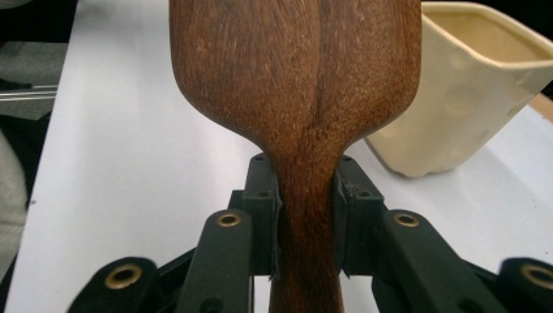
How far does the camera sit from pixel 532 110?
33.8 cm

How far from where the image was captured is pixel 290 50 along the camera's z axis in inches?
3.21

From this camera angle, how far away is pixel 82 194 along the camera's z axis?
0.184m

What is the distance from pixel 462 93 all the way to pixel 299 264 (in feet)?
0.498

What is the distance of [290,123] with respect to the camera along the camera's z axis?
8.5cm

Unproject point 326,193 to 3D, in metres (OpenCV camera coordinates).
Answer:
(0.016, 0.011, 0.086)

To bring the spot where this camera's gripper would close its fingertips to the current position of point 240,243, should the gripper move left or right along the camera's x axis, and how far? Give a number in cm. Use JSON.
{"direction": "left", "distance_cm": 1.7}

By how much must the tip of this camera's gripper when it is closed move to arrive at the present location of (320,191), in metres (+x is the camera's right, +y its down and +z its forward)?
(0.005, 0.002, -0.027)

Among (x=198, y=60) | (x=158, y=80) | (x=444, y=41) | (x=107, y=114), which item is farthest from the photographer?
(x=158, y=80)

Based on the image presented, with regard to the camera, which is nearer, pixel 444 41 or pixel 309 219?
pixel 309 219

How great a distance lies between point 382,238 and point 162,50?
1.010 ft

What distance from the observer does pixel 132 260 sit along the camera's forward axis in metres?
0.062

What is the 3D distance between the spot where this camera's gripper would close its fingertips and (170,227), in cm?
10.7

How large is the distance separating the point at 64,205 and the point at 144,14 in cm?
26.4

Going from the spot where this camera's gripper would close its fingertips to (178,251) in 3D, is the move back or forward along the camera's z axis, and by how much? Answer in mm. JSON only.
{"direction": "forward", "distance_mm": 57}

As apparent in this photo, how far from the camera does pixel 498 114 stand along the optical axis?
0.612 ft

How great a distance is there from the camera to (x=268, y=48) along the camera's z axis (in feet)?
0.267

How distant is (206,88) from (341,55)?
0.040m

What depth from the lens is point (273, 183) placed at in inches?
3.27

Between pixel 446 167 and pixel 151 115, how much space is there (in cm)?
25.1

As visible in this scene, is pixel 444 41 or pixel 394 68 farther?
pixel 444 41

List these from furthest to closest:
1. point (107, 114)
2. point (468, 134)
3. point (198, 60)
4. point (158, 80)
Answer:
point (158, 80)
point (107, 114)
point (468, 134)
point (198, 60)

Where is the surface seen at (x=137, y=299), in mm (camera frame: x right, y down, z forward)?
(-25, 26, 51)

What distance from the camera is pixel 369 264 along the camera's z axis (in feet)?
0.254

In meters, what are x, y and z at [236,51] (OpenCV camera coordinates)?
(-0.011, -0.031, 0.081)

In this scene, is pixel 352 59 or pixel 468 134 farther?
pixel 468 134

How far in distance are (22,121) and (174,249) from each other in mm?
284
